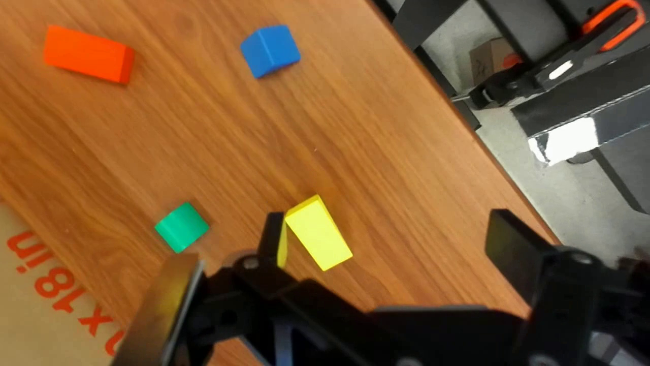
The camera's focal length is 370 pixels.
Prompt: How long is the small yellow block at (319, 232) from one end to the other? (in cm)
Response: About 6.0 centimetres.

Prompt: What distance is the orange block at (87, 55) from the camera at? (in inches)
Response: About 11.1 inches.

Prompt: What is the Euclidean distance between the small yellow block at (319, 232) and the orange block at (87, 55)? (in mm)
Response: About 222 millimetres.

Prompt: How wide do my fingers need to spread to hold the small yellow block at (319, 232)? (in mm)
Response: About 33 millimetres.

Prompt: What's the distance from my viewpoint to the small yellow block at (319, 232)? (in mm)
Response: About 299 millimetres.

